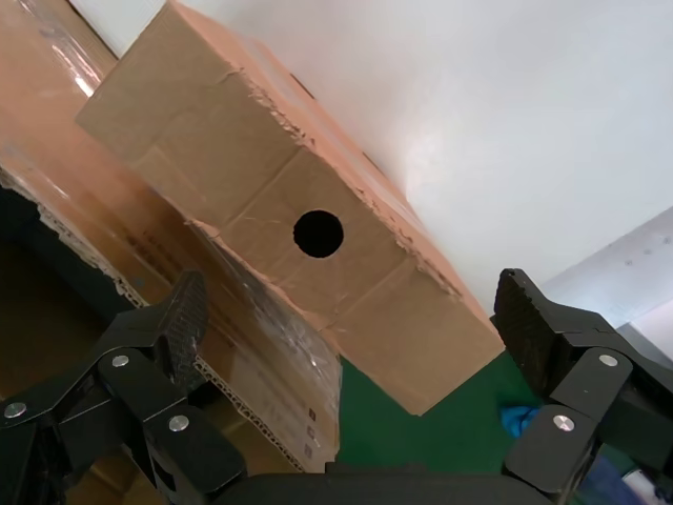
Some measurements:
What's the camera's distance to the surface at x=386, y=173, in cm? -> 39.3
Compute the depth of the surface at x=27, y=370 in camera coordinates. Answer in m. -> 0.425
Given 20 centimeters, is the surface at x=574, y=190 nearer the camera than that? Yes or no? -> No.
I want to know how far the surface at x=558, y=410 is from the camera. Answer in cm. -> 8.9
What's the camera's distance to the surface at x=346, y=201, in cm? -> 15.7
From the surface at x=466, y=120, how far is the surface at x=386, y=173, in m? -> 0.076
